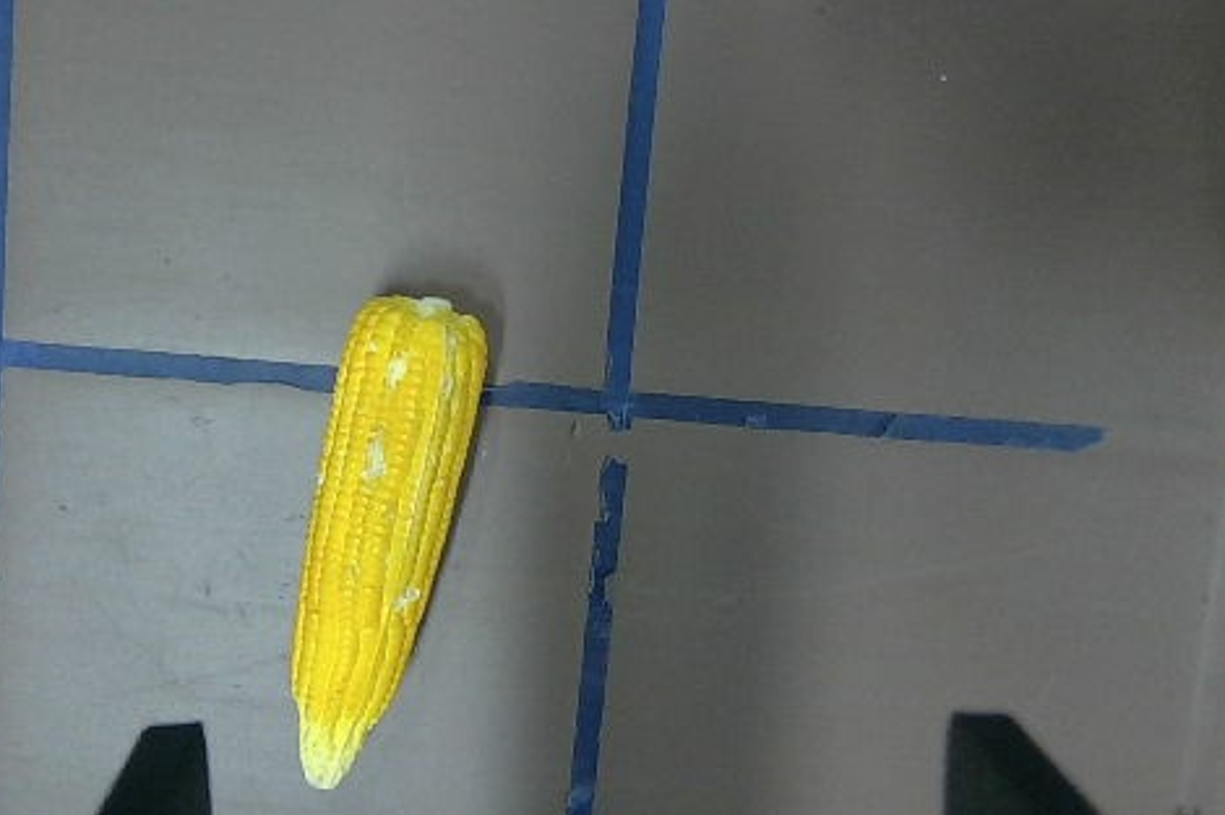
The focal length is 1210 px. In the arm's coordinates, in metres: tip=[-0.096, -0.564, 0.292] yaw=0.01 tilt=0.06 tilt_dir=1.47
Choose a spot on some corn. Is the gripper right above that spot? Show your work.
Corn: at (418, 355)
Spot straight below the gripper: (508, 422)
Error right in the image: about -0.032 m
Error up in the image: about 0.031 m
Image right, in the arm's axes = (cos(yaw), sin(yaw)) = (cos(0.01), sin(0.01)) = (1.000, 0.010)
Image up, in the arm's axes = (-sin(yaw), cos(yaw)) = (-0.010, 1.000)
Move = error right * image right + error up * image up = -0.032 * (1.000, 0.010) + 0.031 * (-0.010, 1.000) = (-0.032, 0.031) m
New position = tip + move = (-0.096, -0.564) + (-0.032, 0.031) = (-0.128, -0.533) m
Distance to move = sqrt((-0.032)^2 + 0.031^2) = 0.045 m
Lined up (within 0.02 m)? 0.045 >= 0.02, so no
